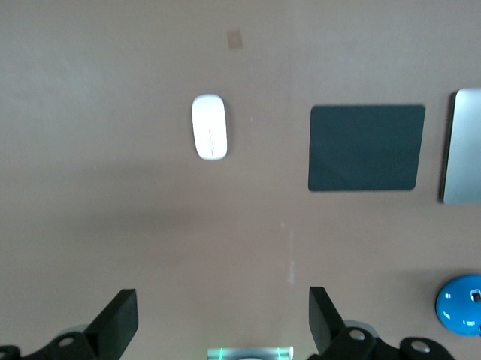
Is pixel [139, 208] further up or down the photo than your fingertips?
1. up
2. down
1
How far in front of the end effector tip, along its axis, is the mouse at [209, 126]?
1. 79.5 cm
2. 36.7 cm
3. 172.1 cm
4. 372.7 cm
2
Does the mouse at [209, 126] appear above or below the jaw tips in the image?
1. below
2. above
2
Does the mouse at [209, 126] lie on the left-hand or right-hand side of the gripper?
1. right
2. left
2
